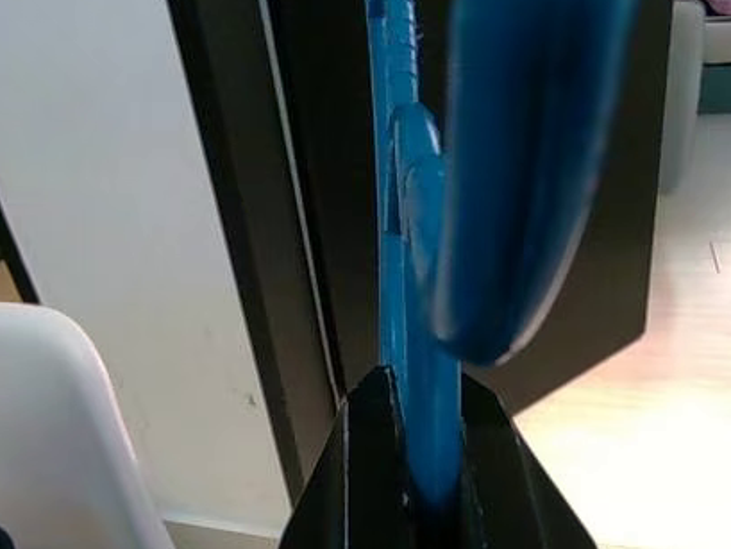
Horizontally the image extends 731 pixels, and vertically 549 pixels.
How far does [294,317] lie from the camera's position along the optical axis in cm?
98.9

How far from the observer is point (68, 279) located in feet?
3.14

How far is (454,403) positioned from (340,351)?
105.4 cm

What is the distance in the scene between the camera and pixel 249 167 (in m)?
0.84

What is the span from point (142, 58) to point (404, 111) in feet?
2.45

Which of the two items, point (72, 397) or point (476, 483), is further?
point (72, 397)

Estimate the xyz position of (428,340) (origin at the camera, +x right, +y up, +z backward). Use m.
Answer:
(0.006, -0.006, -0.072)

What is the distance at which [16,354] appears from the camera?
446 mm

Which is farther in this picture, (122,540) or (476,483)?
(122,540)

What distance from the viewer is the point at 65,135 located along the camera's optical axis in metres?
0.85

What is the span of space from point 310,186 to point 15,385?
0.59m

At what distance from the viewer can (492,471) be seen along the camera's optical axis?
2.91 inches

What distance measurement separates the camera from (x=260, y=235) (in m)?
0.88

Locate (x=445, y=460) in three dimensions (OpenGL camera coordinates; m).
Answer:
(0.008, -0.019, -0.074)

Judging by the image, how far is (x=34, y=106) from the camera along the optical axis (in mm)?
840

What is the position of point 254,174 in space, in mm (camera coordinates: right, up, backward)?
(-131, 119, -860)

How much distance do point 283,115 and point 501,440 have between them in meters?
0.88

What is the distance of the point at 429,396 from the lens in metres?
0.07

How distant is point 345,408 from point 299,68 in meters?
0.87

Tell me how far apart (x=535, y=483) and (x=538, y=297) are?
0.070 feet
